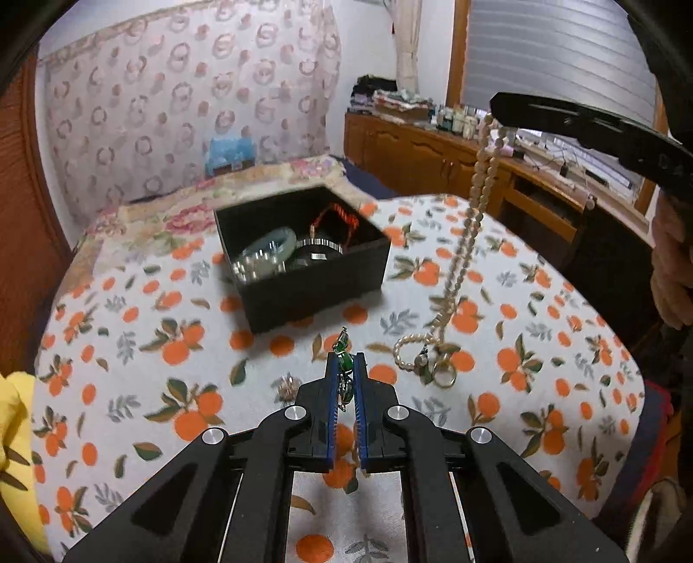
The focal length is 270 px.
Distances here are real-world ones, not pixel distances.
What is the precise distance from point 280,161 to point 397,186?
0.944 meters

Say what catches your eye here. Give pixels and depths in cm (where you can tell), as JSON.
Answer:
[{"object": "pale green bangle", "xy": [271, 238]}, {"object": "orange-print cloth", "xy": [173, 328], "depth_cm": 20.3}, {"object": "long bead necklace", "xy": [471, 216]}, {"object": "open black box", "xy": [302, 256]}]

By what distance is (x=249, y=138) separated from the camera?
167.4cm

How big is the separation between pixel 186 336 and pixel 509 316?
1.023 feet

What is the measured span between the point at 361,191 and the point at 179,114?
4.824 ft

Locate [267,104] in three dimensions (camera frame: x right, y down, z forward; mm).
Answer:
(-585, -1423, 1563)

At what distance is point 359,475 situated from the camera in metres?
0.138

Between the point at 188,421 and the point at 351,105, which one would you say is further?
the point at 351,105

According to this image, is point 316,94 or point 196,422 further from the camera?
point 316,94

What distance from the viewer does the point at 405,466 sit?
0.064m

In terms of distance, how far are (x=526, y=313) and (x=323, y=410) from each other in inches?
10.44

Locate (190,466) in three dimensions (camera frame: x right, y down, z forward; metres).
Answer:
(-0.041, 0.046, 0.051)

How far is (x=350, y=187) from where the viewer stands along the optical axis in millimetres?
1149

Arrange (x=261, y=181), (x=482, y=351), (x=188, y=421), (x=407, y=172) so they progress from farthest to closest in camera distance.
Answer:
(x=407, y=172), (x=261, y=181), (x=482, y=351), (x=188, y=421)

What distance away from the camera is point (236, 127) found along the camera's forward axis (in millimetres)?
1576

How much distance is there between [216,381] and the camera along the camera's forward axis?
0.572ft

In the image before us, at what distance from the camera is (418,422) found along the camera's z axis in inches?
2.88

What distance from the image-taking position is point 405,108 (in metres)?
1.380
